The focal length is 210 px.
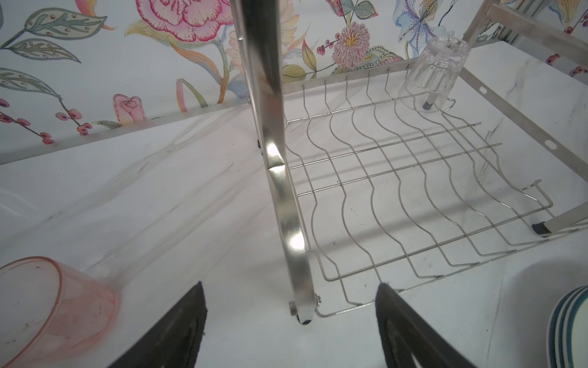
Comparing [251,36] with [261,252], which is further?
[261,252]

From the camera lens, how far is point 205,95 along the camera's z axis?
1.332 ft

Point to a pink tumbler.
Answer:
(47, 306)

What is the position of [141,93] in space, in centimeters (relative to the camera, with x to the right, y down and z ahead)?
(-26.2, -14.0, 36.4)

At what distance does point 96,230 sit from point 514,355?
0.470 m

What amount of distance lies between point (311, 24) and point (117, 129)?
0.405 metres

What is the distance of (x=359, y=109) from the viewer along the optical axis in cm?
38.1

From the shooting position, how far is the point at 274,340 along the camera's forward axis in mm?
202

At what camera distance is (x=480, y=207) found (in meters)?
0.274

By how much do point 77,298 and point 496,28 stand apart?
3.074ft

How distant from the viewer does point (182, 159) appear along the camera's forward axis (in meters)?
0.322

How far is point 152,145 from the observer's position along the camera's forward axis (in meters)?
0.338

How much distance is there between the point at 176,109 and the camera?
0.404m

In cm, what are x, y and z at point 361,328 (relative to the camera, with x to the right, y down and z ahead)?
(7.0, 14.0, 20.7)

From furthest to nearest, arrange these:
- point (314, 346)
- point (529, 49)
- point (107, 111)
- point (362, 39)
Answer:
point (529, 49) → point (362, 39) → point (107, 111) → point (314, 346)

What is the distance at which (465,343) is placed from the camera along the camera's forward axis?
0.200 m

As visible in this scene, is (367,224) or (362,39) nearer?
(367,224)

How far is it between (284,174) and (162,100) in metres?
0.377

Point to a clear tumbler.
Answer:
[434,73]
